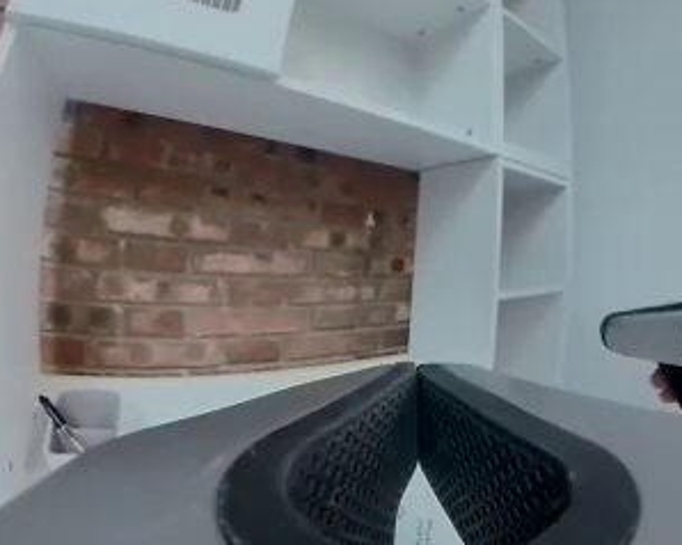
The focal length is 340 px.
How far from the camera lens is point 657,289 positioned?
0.57 meters

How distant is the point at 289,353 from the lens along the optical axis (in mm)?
752

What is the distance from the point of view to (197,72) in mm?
343

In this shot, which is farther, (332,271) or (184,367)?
(332,271)

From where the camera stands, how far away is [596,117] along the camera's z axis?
67.0 centimetres

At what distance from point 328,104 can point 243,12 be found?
0.494 feet

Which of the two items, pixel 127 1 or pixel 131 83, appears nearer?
pixel 127 1

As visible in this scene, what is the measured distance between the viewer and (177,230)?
61.9cm

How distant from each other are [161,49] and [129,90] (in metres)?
0.16

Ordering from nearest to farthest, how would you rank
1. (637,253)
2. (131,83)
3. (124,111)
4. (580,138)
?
(131,83)
(124,111)
(637,253)
(580,138)

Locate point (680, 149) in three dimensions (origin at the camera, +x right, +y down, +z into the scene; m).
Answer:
(0.746, -0.237, 0.510)

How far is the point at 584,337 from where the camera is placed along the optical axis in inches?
27.83

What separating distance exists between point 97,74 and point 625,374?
3.544ft

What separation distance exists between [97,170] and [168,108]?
184 millimetres

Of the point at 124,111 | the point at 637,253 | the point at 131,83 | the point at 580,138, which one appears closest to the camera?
the point at 131,83

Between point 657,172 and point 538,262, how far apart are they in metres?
0.36

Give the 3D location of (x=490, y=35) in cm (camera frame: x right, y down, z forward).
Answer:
(27.8, -44.9, 52.0)

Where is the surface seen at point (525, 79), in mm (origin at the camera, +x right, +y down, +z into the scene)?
(481, -503, 735)

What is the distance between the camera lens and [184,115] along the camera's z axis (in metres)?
0.50

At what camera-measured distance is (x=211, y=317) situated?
2.202 ft

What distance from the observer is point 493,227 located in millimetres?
567

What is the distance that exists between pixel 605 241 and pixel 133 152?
39.36 inches

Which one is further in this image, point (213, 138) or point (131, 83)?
point (213, 138)
